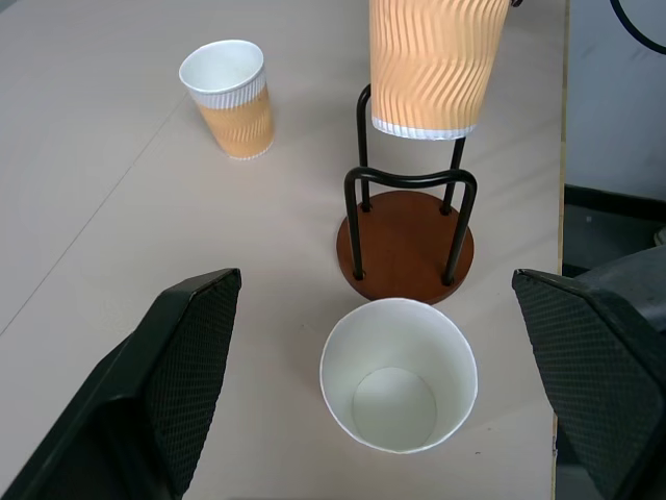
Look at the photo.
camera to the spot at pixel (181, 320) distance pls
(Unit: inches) 2.7
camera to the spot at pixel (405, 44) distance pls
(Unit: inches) 7.2
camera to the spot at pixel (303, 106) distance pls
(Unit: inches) 16.5
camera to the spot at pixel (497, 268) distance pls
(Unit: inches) 11.9
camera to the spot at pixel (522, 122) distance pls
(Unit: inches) 14.9
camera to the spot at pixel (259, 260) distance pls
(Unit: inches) 12.9
